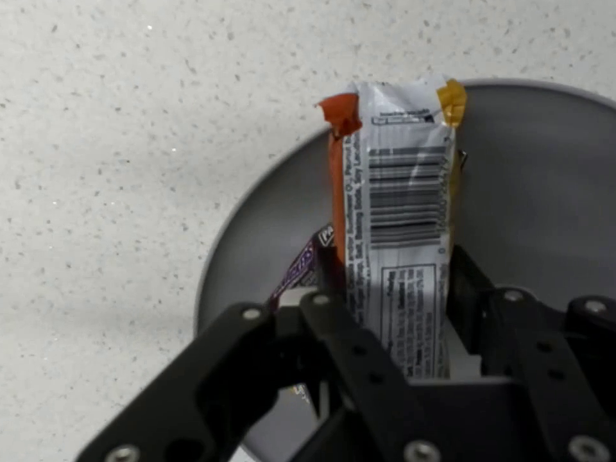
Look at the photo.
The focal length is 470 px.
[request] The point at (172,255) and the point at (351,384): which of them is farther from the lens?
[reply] point at (172,255)
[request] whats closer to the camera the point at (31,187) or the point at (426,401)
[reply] point at (426,401)
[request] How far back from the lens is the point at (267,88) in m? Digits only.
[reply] 0.20
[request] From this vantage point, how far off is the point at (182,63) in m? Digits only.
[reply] 0.20
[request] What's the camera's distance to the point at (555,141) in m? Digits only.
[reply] 0.21
